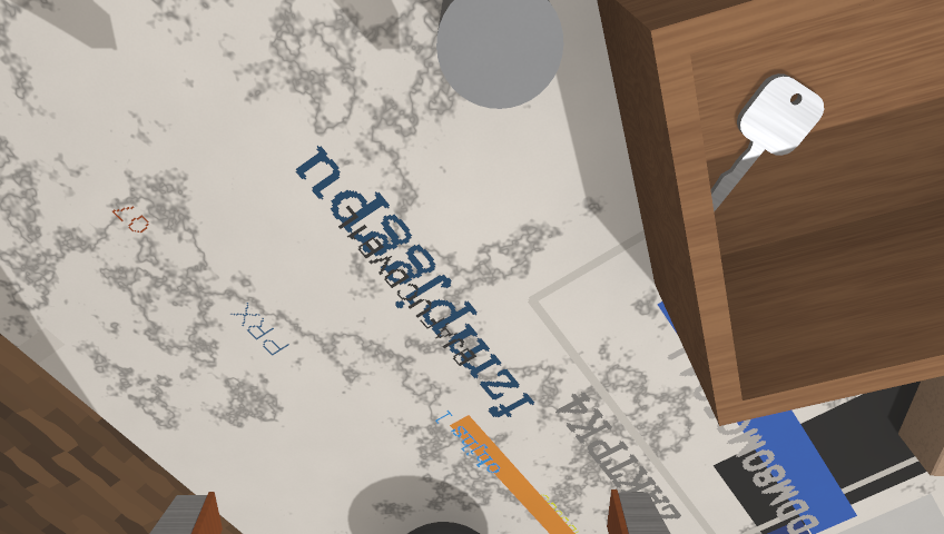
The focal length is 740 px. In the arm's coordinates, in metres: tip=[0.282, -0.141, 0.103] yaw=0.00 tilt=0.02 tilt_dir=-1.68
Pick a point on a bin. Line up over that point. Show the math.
Bin: pixel (800, 215)
Spot straight below the gripper: (437, 211)
Gap right in the picture: about 0.137 m
Gap up in the picture: about 0.000 m
Picture right, in the arm's axes = (cos(yaw), sin(yaw)) = (cos(0.00), sin(0.00)) = (1.000, 0.000)
Picture up, in the arm's axes = (-sin(yaw), cos(yaw)) = (0.000, 1.000)
Move = gap right * picture right + gap up * picture up = 0.137 * (1.000, 0.000) + 0.000 * (0.000, 1.000) = (0.137, 0.000) m
Goal = tip + move = (0.282, -0.141) + (0.137, 0.000) = (0.419, -0.141) m
Length of the move = sqrt(0.137^2 + 0.000^2) = 0.137 m
Lined up before the move (within 0.02 m)? 0.137 >= 0.02, so no
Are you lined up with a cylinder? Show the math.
Cylinder: pixel (499, 49)
Spot straight below the gripper: (437, 211)
Gap right in the picture: about 0.020 m
Gap up in the picture: about 0.072 m
Picture right, in the arm's axes = (cos(yaw), sin(yaw)) = (cos(0.00), sin(0.00)) = (1.000, 0.000)
Picture up, in the arm's axes = (-sin(yaw), cos(yaw)) = (0.000, 1.000)
Move = gap right * picture right + gap up * picture up = 0.020 * (1.000, 0.000) + 0.072 * (0.000, 1.000) = (0.020, 0.072) m
Goal = tip + move = (0.282, -0.141) + (0.020, 0.072) = (0.302, -0.069) m
Length of the move = sqrt(0.020^2 + 0.072^2) = 0.075 m
Lined up (within 0.02 m)? 0.075 >= 0.02, so no
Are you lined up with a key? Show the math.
Key: pixel (770, 126)
Spot straight below the gripper: (437, 211)
Gap right in the picture: about 0.117 m
Gap up in the picture: about 0.035 m
Picture right, in the arm's axes = (cos(yaw), sin(yaw)) = (cos(0.00), sin(0.00)) = (1.000, 0.000)
Picture up, in the arm's axes = (-sin(yaw), cos(yaw)) = (0.000, 1.000)
Move = gap right * picture right + gap up * picture up = 0.117 * (1.000, 0.000) + 0.035 * (0.000, 1.000) = (0.117, 0.035) m
Goal = tip + move = (0.282, -0.141) + (0.117, 0.035) = (0.399, -0.106) m
Length of the move = sqrt(0.117^2 + 0.035^2) = 0.122 m
Lined up (within 0.02 m)? 0.122 >= 0.02, so no
